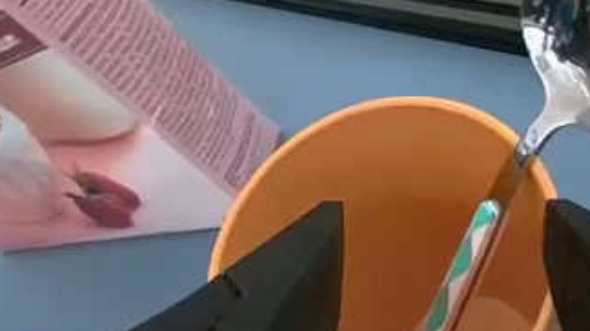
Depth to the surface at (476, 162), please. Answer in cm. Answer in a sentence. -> The depth is 13.6 cm.
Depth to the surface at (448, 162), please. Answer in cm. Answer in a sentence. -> The depth is 14.2 cm.
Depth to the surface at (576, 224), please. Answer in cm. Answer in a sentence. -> The depth is 8.7 cm.
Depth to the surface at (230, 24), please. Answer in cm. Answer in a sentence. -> The depth is 37.3 cm.
